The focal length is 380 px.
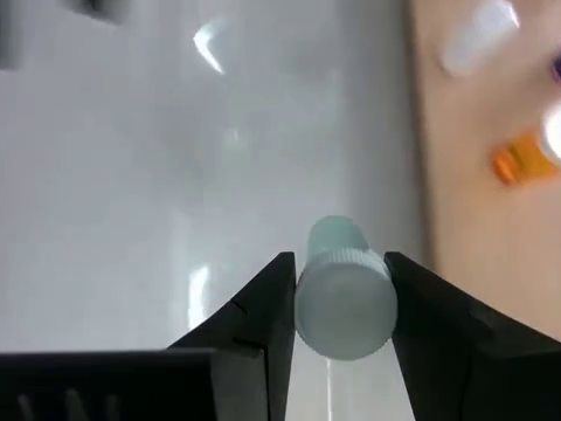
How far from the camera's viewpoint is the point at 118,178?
0.327 meters

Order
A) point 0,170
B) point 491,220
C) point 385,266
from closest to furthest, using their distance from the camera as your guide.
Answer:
point 385,266 → point 491,220 → point 0,170

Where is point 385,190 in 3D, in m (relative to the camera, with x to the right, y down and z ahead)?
(0.093, -0.018, 0.334)

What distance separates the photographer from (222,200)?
32.7cm

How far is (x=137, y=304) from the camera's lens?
30.8 centimetres

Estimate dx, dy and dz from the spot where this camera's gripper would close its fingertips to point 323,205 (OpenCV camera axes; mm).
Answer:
(17, -22, 221)

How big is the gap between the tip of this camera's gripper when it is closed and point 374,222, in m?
0.228

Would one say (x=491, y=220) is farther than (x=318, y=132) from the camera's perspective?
No

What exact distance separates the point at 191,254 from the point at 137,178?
3.09 inches

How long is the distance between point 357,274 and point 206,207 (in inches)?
9.75

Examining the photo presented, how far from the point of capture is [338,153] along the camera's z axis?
33.8 cm

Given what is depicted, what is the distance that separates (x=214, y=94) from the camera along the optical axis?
13.57 inches

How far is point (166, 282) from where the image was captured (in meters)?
0.313

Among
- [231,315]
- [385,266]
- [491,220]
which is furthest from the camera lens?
[491,220]

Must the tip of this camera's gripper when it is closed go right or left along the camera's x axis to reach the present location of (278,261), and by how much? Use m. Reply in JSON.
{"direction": "left", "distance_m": 0.020}

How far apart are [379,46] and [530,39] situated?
0.134 m

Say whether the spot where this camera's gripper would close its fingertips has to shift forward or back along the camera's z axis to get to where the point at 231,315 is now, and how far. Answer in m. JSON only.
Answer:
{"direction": "back", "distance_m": 0.037}

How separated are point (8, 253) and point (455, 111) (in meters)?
0.373

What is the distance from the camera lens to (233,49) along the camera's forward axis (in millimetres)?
353

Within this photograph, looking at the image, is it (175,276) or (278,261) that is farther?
(175,276)

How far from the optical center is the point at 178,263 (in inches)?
12.42

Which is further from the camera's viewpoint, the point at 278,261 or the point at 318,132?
the point at 318,132

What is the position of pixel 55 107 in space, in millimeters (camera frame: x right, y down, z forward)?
(-189, -87, 337)

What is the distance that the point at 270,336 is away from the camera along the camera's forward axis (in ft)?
0.217

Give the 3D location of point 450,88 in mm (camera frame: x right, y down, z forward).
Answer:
(143, -103, 307)

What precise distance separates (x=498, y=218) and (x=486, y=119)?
8.3cm

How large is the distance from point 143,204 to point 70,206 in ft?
0.185
